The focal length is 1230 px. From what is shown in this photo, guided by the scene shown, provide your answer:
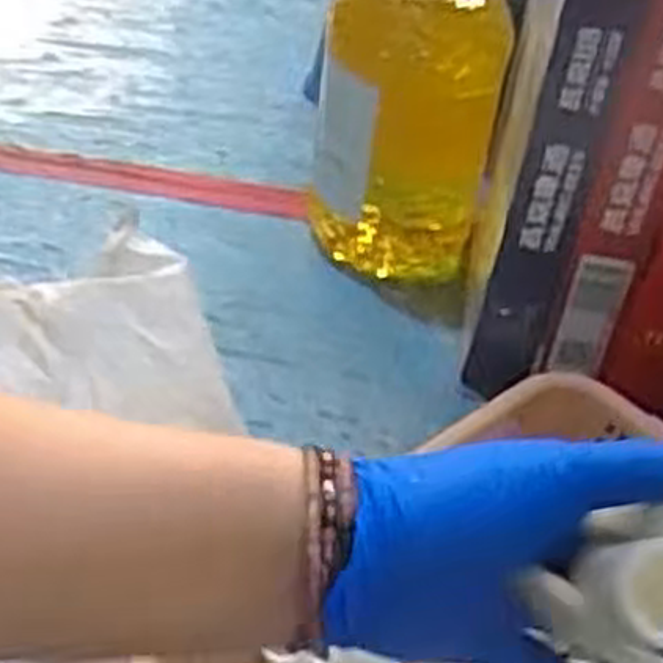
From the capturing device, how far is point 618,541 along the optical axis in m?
0.382

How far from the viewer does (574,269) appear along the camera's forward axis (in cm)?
101.9

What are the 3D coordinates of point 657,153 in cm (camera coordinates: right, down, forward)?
(23.9, -13.1, 93.1)

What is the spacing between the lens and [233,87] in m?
1.422

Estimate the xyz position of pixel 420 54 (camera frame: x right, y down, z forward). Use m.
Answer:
(0.073, -0.230, 1.043)

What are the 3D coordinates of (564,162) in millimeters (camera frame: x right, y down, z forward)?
(175, -126, 946)

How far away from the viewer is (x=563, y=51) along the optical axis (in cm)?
90.6

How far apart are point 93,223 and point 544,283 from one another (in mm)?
442

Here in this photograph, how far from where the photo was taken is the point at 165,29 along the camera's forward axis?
4.912 ft

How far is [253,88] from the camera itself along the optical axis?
140.9cm

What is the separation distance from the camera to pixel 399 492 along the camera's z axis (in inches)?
13.87

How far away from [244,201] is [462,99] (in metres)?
0.277

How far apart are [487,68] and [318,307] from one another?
271mm

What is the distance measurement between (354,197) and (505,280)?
213mm

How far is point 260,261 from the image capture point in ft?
3.941

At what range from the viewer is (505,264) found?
1.023m

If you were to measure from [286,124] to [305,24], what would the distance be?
0.213 meters

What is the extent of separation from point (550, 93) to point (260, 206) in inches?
16.16
